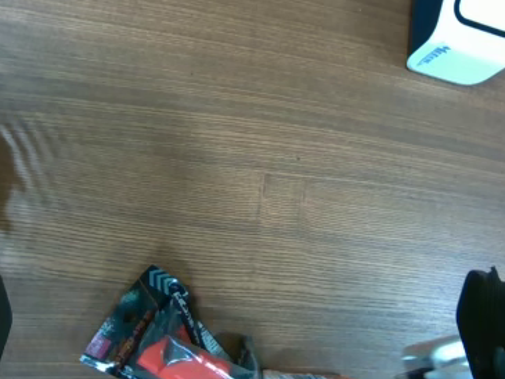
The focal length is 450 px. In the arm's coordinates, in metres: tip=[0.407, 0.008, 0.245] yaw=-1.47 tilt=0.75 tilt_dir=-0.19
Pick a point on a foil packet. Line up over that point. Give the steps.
Foil packet: at (159, 331)
Spot straight below the gripper: (147, 266)
Offset right in the image ≈ 0.010 m
Offset up in the image ≈ -0.044 m
Image right, in the arm's axes = (cos(yaw), sin(yaw)) = (cos(-1.47), sin(-1.47)) = (0.101, -0.995)
Image up, in the arm's axes = (-sin(yaw), cos(yaw)) = (0.995, 0.101)
Move = offset right * image right + offset up * image up = 0.010 * (0.101, -0.995) + (-0.044) * (0.995, 0.101) = (-0.043, -0.014) m
Target = tip + move = (0.407, 0.008) + (-0.043, -0.014) = (0.364, -0.006) m
Distance to move = sqrt((-0.043)^2 + (-0.014)^2) = 0.045 m
Lined up to begin with (within 0.02 m)? 0.045 >= 0.02, so no
